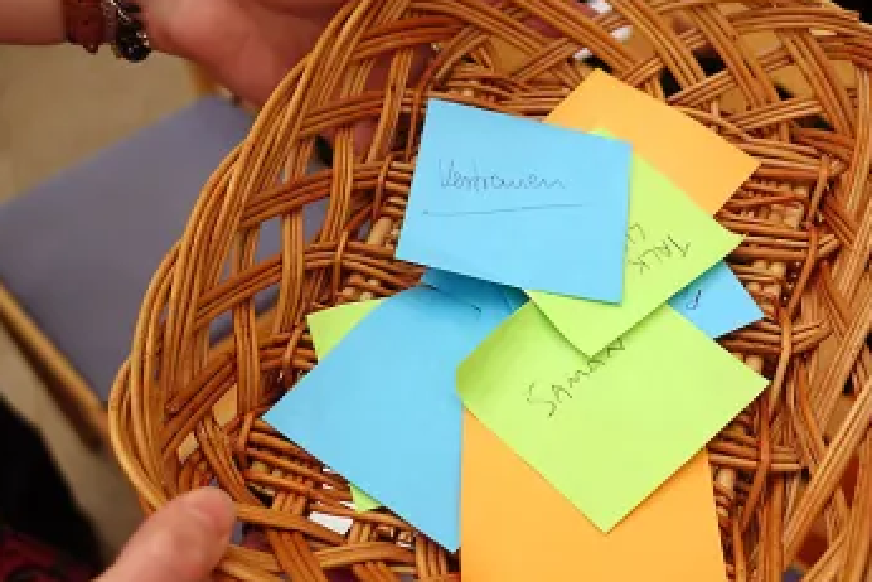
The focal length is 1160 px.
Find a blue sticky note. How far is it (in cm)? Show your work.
Position in the image: (394, 406)
Edge pixels: (379, 500), (414, 288)
Apparent size = sqrt((414 - 379)^2 + (500 - 288)^2) = 215 px
Actual size ≈ 7.0 cm
Depth = focal length * actual size / apparent size = 1160 * 7.0 / 215 = 37.8 cm
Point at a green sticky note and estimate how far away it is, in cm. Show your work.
Position in the image: (606, 404)
Edge pixels: (462, 399), (744, 406)
Apparent size = sqrt((744 - 462)^2 + (406 - 399)^2) = 282 px
Actual size ≈ 9.1 cm
Depth = focal length * actual size / apparent size = 1160 * 9.1 / 282 = 37.4 cm
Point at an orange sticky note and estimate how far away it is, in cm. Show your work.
Position in the image: (573, 545)
Edge pixels: (462, 515), (722, 563)
Apparent size = sqrt((722 - 462)^2 + (563 - 515)^2) = 264 px
Actual size ≈ 8.0 cm
Depth = focal length * actual size / apparent size = 1160 * 8.0 / 264 = 35.2 cm
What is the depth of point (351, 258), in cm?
40.6
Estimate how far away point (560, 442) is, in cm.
37.1
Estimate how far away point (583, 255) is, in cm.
39.5
